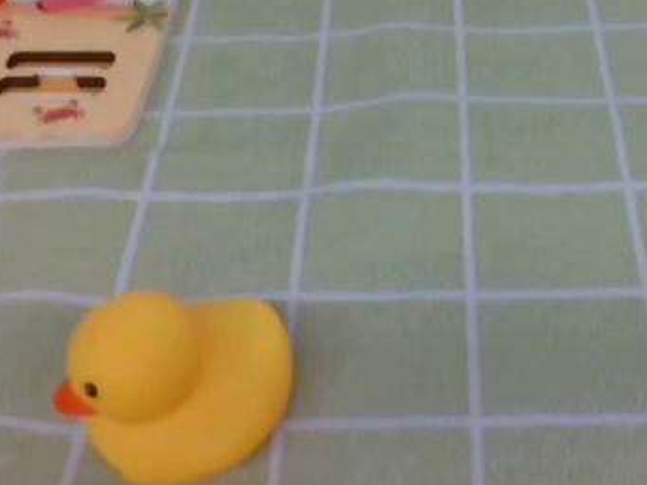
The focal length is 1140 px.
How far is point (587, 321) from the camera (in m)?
0.334
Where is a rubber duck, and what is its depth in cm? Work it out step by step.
Position in the image: (178, 384)
Edges: (64, 381), (290, 399)
Size in the image = √((290 - 64)² + (399 - 381)²) = 227 px
Physical size ≈ 5.7 cm
Depth = focal length · physical size / size in the image = 1140 · 5.7 / 227 = 28.6 cm
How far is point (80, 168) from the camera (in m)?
0.379
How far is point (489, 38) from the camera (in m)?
0.427
